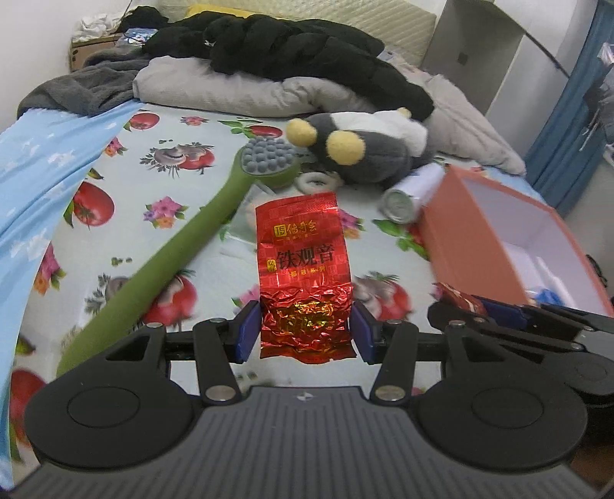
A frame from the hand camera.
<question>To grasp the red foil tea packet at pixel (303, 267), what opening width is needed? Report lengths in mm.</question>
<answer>52 mm.</answer>
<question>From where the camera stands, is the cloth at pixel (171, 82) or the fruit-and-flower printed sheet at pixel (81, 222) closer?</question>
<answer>The fruit-and-flower printed sheet.</answer>
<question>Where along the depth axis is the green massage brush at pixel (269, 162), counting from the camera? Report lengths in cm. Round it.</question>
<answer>40 cm.</answer>
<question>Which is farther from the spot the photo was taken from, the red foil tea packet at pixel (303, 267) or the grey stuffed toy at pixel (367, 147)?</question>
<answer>The grey stuffed toy.</answer>
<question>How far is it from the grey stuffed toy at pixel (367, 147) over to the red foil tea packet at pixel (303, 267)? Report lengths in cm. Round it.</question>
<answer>28 cm.</answer>
